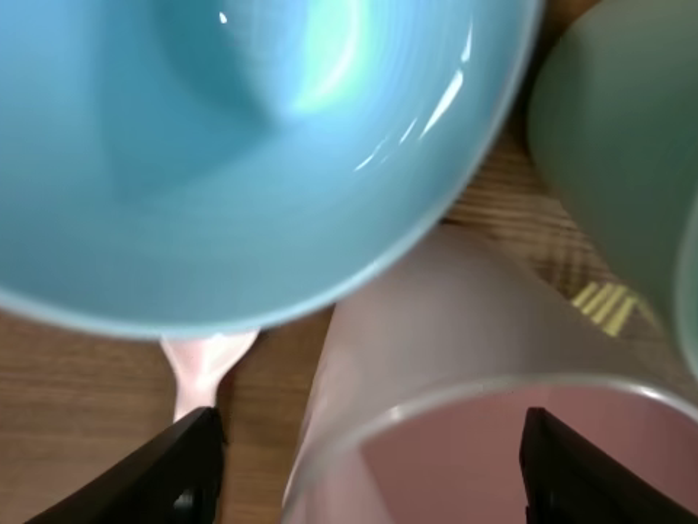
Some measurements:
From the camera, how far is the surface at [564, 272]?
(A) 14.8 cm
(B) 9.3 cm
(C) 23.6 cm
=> A
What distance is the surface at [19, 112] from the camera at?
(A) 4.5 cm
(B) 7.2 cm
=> B
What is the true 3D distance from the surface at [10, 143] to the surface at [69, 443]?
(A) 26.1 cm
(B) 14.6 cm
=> B
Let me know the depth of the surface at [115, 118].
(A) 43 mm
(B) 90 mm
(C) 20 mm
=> B
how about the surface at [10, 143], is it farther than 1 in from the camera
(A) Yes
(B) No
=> A
